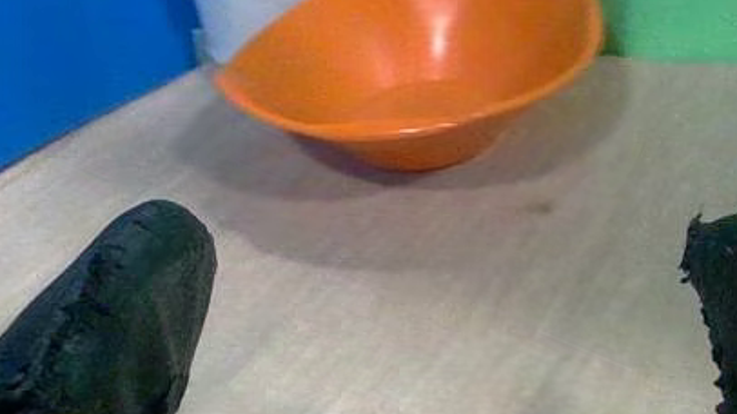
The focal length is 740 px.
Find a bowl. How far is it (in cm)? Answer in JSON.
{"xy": [405, 69], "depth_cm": 44.4}
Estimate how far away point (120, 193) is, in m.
0.398
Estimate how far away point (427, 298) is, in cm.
29.9
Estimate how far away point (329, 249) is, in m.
0.334
